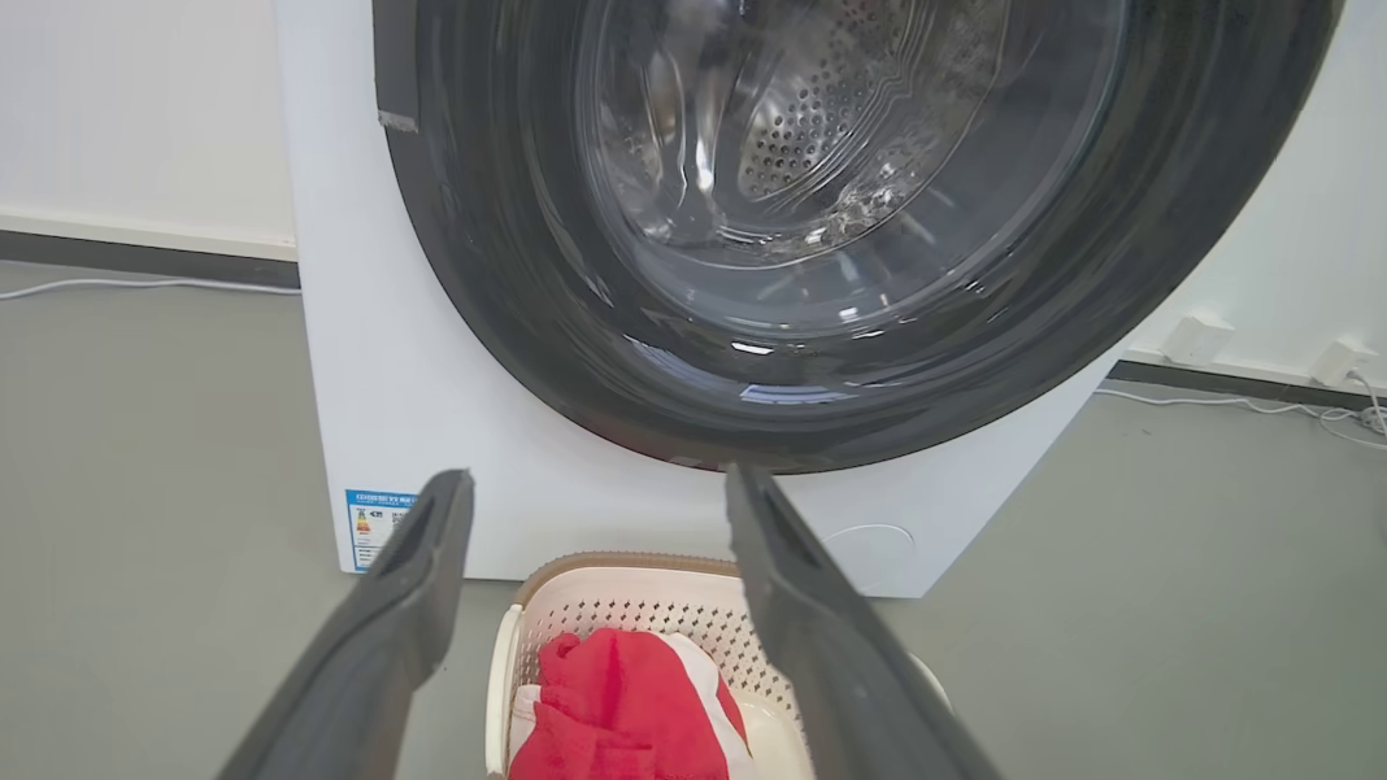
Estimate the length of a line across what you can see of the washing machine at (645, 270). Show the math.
Real span ~ 53.4 cm
Opposite edges: (301, 270), (1190, 270)
Span in the image = 1190 - 301 = 889 px
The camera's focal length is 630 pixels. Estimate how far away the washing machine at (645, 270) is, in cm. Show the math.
Distance = focal length * real span / span in the image = 630 * 53.4 / 889 = 37.8 cm
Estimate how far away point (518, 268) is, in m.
0.37
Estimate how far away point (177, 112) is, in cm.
84.9
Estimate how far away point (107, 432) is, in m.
0.68
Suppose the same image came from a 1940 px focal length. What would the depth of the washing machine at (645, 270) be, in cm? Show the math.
Distance = focal length * real span / span in the image = 1940 * 53.4 / 889 = 116.5 cm
